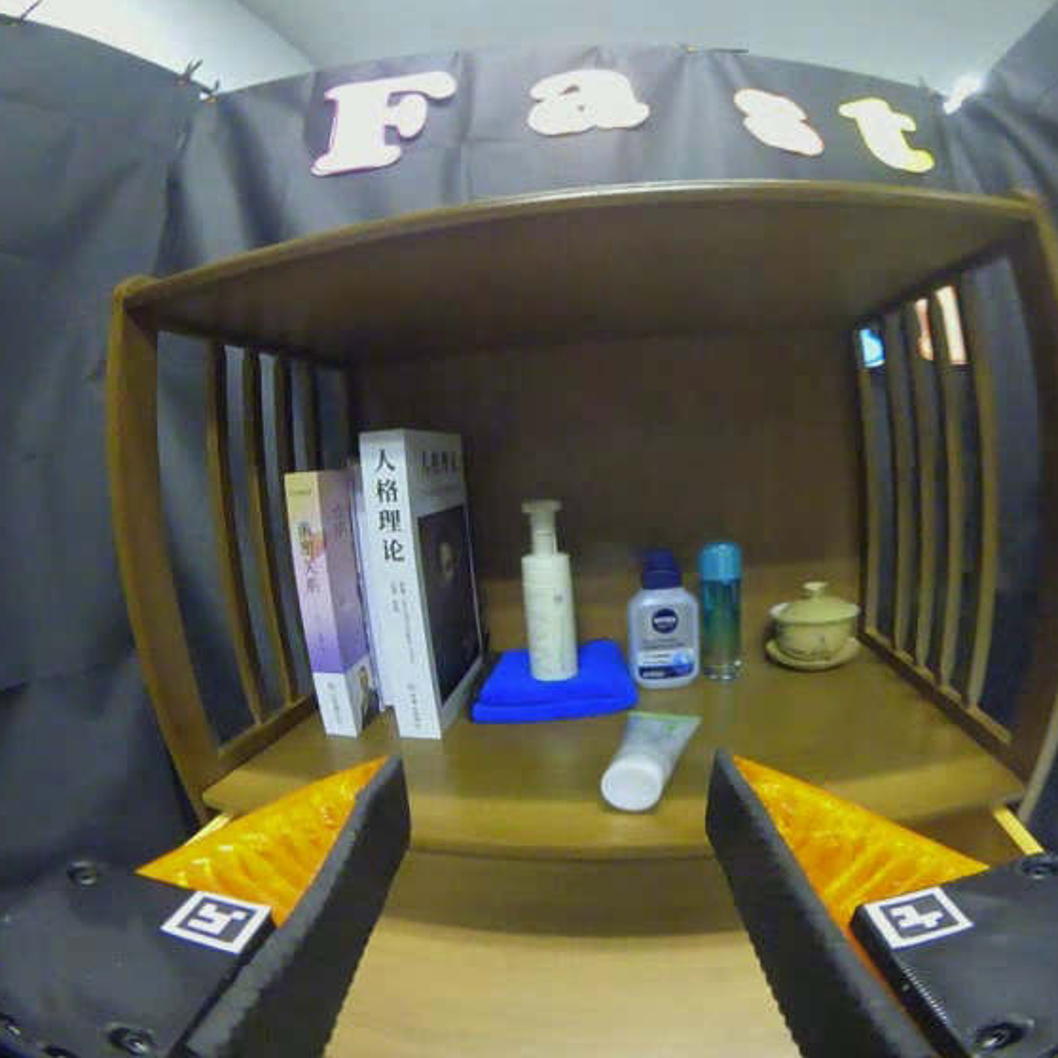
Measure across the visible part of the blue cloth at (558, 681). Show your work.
Physical size ≈ 12.7 cm
Opposite edges: (478, 692), (628, 673)
Apparent size = √((628 - 478)² + (692 - 673)²) = 151 px
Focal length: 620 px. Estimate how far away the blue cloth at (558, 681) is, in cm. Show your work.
Distance = focal length × physical size / apparent size = 620 × 12.7 / 151 = 52.1 cm
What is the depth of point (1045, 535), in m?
0.268
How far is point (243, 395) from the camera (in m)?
0.445
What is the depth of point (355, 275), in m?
0.338
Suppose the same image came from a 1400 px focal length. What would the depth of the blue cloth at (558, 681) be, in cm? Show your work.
Distance = focal length × physical size / apparent size = 1400 × 12.7 / 151 = 117.7 cm
